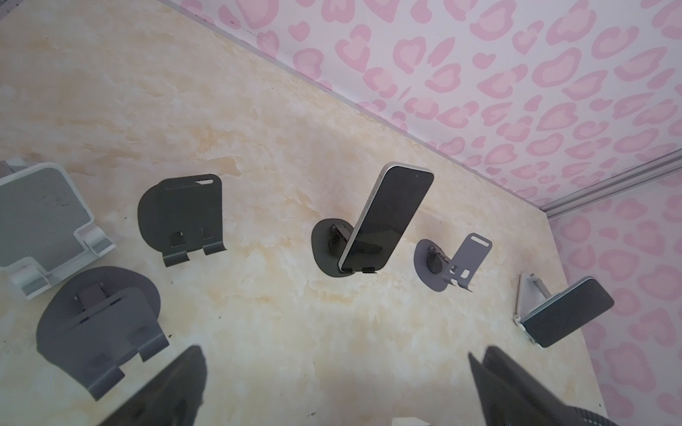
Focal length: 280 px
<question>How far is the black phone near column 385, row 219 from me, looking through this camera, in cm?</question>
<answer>32.8 centimeters</answer>
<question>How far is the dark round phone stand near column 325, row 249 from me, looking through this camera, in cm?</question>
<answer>40.3 centimeters</answer>
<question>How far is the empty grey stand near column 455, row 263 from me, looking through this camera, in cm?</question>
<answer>43.8 centimeters</answer>
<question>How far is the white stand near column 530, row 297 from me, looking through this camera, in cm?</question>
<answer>59.8 centimeters</answer>
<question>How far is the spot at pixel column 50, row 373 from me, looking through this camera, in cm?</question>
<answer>23.5 centimeters</answer>
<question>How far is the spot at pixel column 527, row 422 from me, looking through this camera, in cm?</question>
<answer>7.4 centimeters</answer>
